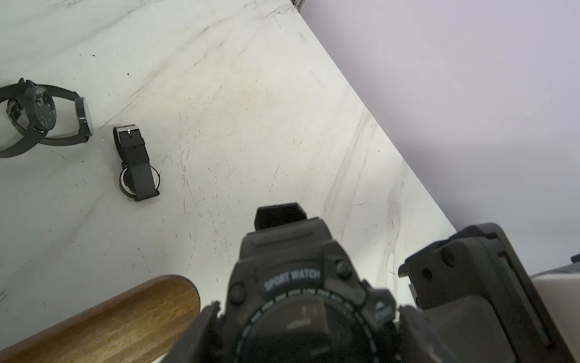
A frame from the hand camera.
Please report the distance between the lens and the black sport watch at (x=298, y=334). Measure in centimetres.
Its depth is about 8.4 cm.
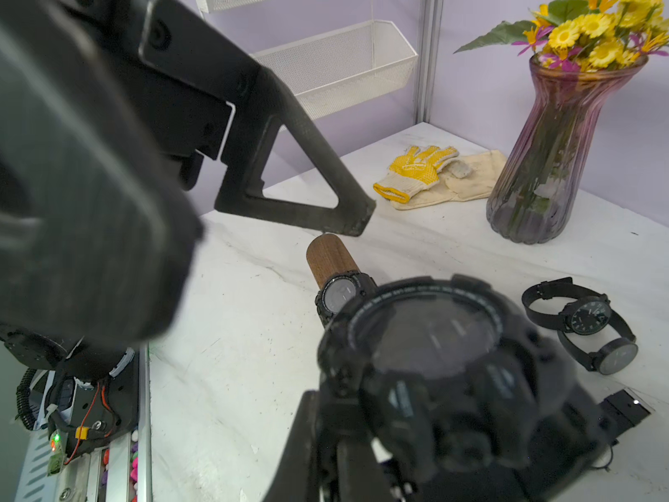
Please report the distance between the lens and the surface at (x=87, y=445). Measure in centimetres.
Its depth is about 29.4 cm.
